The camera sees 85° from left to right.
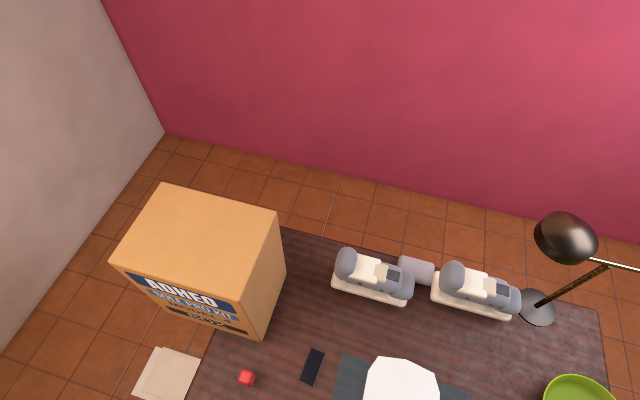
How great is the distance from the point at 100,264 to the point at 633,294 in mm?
3798

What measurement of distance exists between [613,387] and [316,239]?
2.066 metres

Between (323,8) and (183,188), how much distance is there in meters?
1.273

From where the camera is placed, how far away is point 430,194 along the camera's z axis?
9.498 ft

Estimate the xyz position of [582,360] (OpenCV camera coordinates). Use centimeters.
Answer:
(114.3, 69.9, 152.4)

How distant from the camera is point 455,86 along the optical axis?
2043 millimetres

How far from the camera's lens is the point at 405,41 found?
6.269ft

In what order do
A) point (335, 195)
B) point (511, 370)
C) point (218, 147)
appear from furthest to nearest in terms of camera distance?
point (218, 147) > point (335, 195) > point (511, 370)

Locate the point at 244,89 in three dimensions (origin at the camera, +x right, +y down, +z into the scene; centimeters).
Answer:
(-54.6, -79.9, 253.3)

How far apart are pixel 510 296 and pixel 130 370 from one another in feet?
7.133

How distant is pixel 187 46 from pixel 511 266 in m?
2.767

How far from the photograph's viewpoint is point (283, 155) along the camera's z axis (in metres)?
3.029

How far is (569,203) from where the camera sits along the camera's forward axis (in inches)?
99.87

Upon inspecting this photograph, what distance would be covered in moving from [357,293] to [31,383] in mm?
2073

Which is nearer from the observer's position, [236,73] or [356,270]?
[356,270]

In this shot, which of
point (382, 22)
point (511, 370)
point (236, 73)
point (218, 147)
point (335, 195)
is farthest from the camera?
point (218, 147)

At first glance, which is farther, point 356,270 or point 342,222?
point 342,222

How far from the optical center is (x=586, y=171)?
226.8 cm

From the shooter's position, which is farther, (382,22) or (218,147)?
(218,147)

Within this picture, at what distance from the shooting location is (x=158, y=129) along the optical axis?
3.150 meters

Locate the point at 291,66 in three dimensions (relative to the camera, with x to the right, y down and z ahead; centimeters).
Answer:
(-18.4, -86.0, 225.5)

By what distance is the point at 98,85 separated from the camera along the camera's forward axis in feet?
7.900

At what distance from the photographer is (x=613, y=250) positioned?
8.722ft
